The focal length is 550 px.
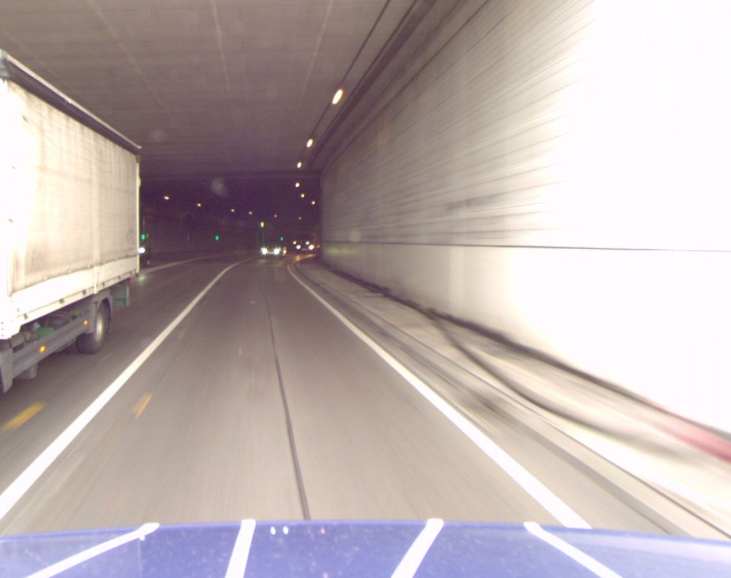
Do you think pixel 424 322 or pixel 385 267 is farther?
pixel 385 267

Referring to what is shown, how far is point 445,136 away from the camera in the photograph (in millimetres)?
9780

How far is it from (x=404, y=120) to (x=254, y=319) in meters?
5.51

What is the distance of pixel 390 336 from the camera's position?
359 inches

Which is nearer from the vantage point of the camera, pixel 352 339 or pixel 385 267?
pixel 352 339

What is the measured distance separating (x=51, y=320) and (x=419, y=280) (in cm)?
775

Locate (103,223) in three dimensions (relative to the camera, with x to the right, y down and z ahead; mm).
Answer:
(-3421, -839, 6752)

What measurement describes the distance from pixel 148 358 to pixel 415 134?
7.14 m

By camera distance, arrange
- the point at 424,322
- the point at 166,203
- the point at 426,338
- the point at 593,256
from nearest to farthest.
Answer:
the point at 593,256 < the point at 426,338 < the point at 424,322 < the point at 166,203

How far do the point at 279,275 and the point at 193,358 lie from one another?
1478cm

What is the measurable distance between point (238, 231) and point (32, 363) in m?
61.8

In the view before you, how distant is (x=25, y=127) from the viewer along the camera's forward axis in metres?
4.19

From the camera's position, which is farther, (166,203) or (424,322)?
(166,203)

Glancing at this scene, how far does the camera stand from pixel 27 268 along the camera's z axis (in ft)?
14.2

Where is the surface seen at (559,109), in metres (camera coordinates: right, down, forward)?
(2.04, -1.94, 6.38)

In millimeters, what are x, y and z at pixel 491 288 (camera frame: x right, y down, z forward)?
(1688, -26, 8225)

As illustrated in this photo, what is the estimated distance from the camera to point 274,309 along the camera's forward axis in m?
12.3

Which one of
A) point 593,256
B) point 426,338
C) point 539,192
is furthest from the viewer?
point 426,338

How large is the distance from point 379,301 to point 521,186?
22.1 ft

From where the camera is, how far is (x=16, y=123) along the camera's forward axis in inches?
158

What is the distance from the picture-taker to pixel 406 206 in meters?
12.5

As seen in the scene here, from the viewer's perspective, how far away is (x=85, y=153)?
19.1 feet

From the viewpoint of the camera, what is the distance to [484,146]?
325 inches
